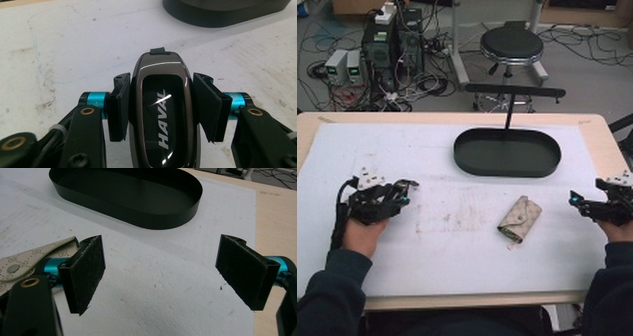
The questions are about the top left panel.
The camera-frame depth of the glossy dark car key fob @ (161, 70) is 4 inches.
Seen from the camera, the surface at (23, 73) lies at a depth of 7 inches.
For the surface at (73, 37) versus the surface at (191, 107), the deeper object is the surface at (73, 37).
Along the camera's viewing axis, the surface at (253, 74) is 8 inches out.
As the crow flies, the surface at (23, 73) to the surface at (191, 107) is 8 inches.
